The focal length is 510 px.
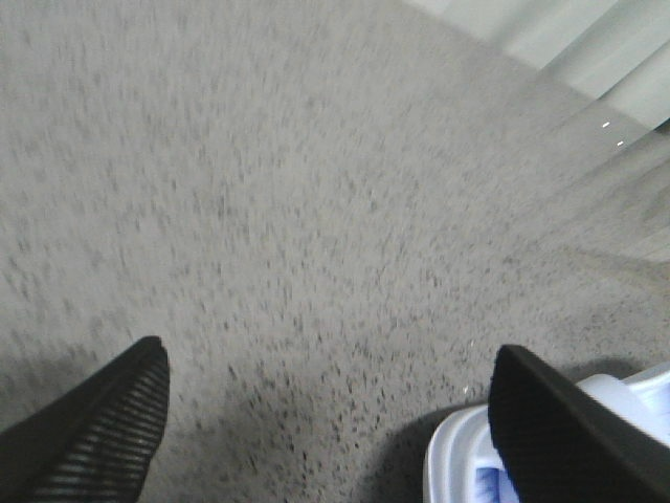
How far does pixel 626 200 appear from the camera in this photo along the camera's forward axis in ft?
1.691

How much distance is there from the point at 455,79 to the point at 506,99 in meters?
0.070

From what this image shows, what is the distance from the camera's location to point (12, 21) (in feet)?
0.641

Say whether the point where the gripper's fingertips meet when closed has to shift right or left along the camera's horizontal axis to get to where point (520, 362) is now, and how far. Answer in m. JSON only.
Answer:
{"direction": "right", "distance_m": 0.037}

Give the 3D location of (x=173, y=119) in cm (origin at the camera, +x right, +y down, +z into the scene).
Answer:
(-6.9, -4.7, 21.9)

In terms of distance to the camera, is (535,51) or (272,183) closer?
(272,183)

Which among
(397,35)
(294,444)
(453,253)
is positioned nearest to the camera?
(294,444)

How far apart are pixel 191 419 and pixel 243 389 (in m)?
0.021

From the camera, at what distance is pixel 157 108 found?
217mm

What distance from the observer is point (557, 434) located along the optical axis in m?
0.083

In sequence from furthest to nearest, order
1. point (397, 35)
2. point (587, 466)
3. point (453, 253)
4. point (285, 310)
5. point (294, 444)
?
1. point (397, 35)
2. point (453, 253)
3. point (285, 310)
4. point (294, 444)
5. point (587, 466)

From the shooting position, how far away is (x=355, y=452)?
0.620ft

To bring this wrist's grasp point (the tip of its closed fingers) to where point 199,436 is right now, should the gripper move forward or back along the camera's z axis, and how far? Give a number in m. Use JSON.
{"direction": "forward", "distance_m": 0.044}

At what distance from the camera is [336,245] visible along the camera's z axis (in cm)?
23.9

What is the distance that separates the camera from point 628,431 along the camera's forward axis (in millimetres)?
82

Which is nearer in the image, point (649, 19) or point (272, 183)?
point (272, 183)

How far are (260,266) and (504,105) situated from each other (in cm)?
32.8

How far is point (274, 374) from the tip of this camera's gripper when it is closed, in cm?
7.5

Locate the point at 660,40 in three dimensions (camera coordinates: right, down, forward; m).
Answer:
(0.355, -0.208, 0.569)

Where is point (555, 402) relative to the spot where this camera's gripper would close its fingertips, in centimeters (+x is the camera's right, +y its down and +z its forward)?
(3.8, -0.4, -2.7)

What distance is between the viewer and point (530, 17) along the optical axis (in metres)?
0.500

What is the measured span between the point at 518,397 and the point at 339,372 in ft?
0.374

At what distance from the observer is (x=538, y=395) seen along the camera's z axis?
0.092 metres

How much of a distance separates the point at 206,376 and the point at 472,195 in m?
0.225

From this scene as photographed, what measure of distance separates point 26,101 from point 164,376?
0.134 metres

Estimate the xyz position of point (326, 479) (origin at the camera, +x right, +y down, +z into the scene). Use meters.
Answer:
(-0.003, 0.085, 0.177)

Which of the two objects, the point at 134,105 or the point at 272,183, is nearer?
the point at 134,105
